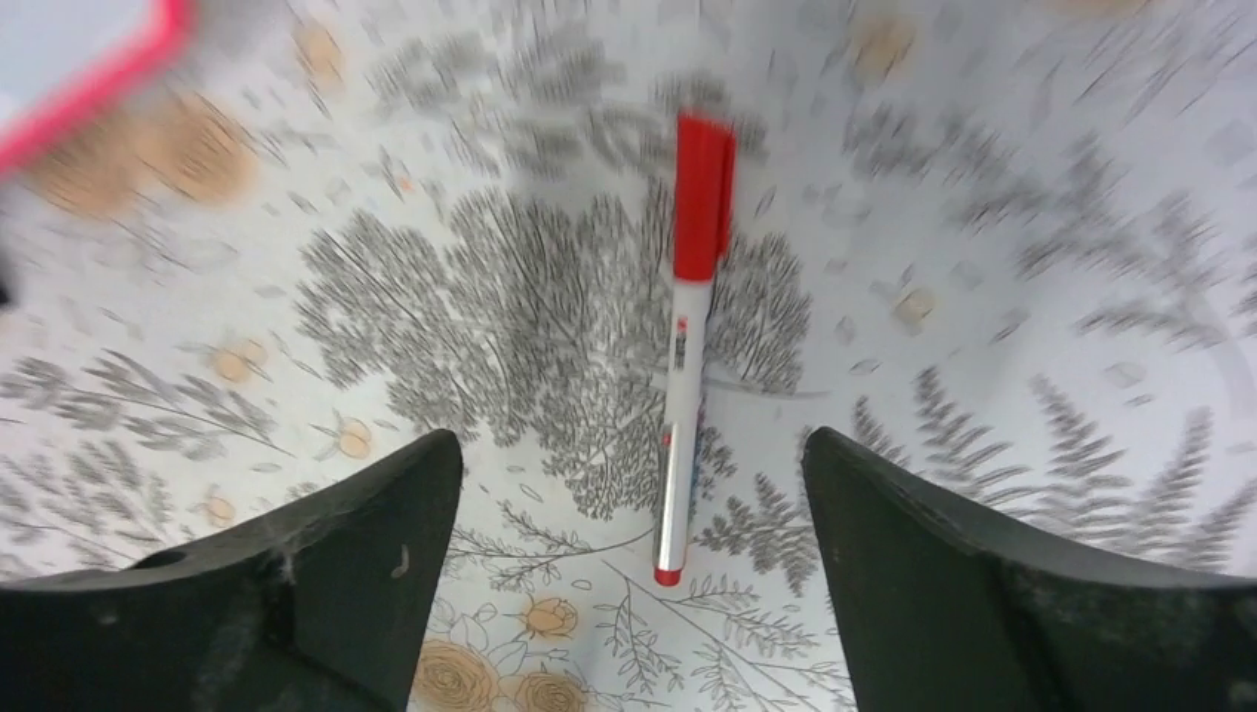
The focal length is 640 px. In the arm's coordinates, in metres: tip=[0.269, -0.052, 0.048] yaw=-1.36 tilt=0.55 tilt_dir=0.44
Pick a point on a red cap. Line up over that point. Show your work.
Red cap: pixel (704, 140)
Going straight down, the gripper lands at: (654, 373)
Offset right in the picture: about 0.014 m
Offset up in the picture: about 0.066 m
Picture right, in the arm's axes = (cos(yaw), sin(yaw)) = (cos(-1.36), sin(-1.36)) = (0.209, -0.978)
Picture up, in the arm's axes = (-sin(yaw), cos(yaw)) = (0.978, 0.209)
Move = offset right * picture right + offset up * picture up = 0.014 * (0.209, -0.978) + 0.066 * (0.978, 0.209) = (0.067, 0.000) m
Target = tip + move = (0.269, -0.052) + (0.067, 0.000) = (0.336, -0.052) m
Length of the move = sqrt(0.067^2 + 0.000^2) = 0.067 m
Lined up already (within 0.02 m)? 0.067 >= 0.02, so no
